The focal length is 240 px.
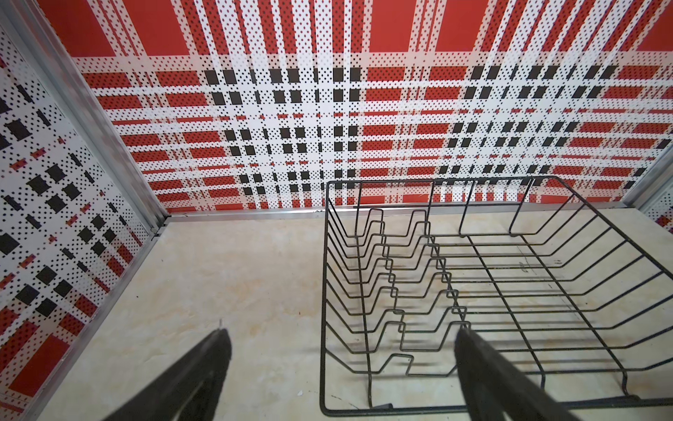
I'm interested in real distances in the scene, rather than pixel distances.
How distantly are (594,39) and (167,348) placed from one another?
2.745ft

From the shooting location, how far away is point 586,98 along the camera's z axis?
47.2 cm

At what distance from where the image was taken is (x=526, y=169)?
580 millimetres

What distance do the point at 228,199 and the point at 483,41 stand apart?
60.2 centimetres

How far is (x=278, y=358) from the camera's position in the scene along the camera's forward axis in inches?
13.35

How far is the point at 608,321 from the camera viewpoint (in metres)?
0.375

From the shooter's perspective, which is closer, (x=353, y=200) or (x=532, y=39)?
(x=532, y=39)

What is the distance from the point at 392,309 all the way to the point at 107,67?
59.9cm

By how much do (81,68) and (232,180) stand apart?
0.282m

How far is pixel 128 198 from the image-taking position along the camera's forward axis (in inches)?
19.77

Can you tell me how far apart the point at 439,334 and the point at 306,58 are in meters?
0.471

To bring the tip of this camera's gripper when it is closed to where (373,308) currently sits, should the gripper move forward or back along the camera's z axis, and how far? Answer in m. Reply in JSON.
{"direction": "forward", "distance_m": 0.297}

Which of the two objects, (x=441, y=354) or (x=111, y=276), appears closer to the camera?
(x=441, y=354)

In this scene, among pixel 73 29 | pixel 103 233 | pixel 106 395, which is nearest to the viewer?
pixel 106 395

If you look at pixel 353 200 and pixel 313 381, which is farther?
pixel 353 200

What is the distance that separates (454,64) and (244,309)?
540 millimetres

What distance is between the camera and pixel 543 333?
36.2 centimetres

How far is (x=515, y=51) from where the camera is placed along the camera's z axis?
1.358 ft

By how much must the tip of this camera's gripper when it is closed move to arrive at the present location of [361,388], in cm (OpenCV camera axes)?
(2.8, 17.3, 21.9)

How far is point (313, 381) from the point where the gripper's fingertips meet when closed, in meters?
0.283

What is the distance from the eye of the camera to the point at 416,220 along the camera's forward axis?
544 mm

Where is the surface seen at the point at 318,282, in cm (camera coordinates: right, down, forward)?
(-4.1, 12.6, 42.6)

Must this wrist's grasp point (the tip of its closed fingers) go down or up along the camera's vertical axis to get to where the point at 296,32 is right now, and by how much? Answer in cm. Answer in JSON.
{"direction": "up", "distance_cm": 31.3}

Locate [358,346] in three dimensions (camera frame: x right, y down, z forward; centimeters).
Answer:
(2.5, 19.1, 35.0)

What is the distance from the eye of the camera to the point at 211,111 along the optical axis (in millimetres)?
446

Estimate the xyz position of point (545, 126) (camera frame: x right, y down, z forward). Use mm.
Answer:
(440, -166, 510)

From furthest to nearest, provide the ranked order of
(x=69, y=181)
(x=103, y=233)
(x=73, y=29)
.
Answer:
(x=103, y=233) → (x=69, y=181) → (x=73, y=29)
